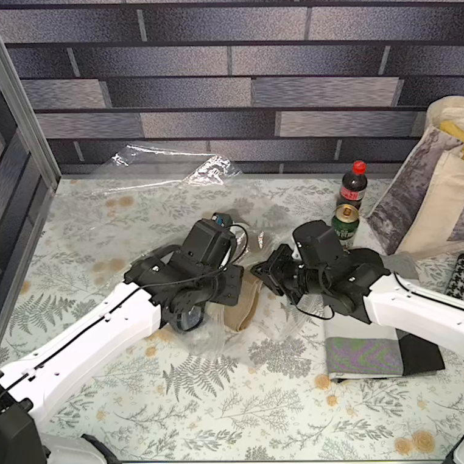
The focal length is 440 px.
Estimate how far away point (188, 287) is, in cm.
58.2
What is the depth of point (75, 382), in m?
0.472
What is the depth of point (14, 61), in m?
1.001
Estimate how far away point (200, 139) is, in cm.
118.1
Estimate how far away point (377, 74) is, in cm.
104.5
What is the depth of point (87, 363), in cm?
47.9
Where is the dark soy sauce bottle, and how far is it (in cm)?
(353, 189), 107.7 cm
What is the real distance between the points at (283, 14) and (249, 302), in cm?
60.2
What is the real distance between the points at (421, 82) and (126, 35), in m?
0.692
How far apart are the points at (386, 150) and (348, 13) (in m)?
0.418
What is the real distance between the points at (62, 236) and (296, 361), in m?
0.648
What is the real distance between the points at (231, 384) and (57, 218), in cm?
62.3
